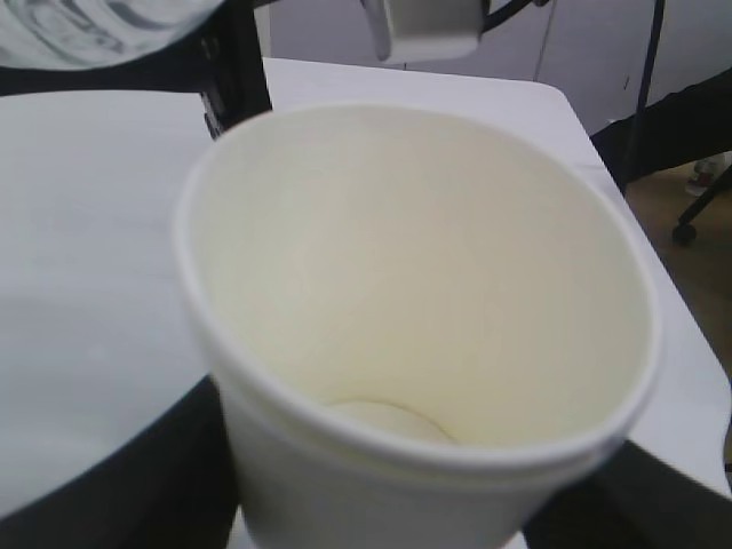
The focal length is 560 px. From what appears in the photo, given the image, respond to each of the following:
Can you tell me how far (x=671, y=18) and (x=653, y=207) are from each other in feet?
1.97

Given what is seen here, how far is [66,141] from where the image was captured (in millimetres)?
414

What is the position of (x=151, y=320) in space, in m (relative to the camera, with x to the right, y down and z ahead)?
(-0.103, 0.031, 0.272)

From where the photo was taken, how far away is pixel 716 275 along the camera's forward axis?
5.220 ft

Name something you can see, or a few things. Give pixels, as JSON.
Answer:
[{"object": "cup", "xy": [423, 310]}]

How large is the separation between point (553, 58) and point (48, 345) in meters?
1.65

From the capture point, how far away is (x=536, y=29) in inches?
61.51

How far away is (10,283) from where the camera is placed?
28.4 centimetres

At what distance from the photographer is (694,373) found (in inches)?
10.56

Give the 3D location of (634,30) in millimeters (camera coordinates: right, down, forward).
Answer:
(757, -637, 1604)

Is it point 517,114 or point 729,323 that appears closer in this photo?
point 517,114

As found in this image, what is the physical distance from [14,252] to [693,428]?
342 millimetres

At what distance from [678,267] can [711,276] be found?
85 mm

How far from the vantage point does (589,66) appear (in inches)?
65.44

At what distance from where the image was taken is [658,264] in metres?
0.34

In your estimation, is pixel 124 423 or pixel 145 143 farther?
pixel 145 143

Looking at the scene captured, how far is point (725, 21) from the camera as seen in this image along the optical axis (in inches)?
61.36

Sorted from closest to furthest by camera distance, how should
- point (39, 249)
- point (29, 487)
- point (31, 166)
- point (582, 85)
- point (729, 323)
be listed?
point (29, 487) < point (39, 249) < point (31, 166) < point (729, 323) < point (582, 85)
